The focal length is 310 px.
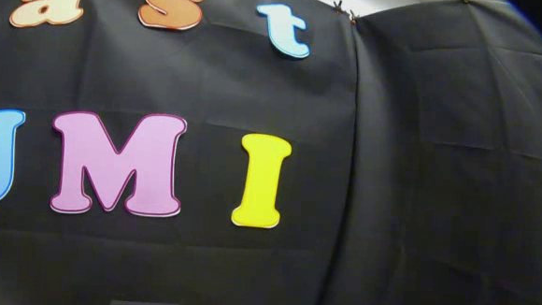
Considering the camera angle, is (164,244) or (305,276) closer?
(164,244)

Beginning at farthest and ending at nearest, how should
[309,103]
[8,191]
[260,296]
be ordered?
[309,103] > [260,296] > [8,191]

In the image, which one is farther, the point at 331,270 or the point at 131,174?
the point at 331,270

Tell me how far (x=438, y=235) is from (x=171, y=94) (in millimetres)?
895

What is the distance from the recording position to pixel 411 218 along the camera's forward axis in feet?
2.956

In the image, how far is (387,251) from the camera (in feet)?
3.031

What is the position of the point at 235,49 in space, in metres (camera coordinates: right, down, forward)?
(-0.083, -0.370, 0.905)

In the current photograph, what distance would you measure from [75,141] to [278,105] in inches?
23.21

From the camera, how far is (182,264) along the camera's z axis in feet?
2.510

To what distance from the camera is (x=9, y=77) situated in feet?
2.025

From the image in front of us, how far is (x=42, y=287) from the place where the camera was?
1.909 ft

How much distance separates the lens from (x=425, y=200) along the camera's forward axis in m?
0.884

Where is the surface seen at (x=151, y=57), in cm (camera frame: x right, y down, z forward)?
(-30.2, -32.5, 79.2)

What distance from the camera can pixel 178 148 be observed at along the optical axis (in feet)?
2.620

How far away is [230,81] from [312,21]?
0.485 meters

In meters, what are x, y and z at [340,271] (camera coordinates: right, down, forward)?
(0.270, 0.455, 1.003)

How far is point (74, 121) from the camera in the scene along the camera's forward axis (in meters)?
0.685

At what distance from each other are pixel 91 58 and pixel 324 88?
72.1cm

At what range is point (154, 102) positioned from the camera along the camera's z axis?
783 millimetres

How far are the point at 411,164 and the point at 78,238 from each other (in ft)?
3.417

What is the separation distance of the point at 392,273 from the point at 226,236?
564mm

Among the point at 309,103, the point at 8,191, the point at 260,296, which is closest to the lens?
the point at 8,191
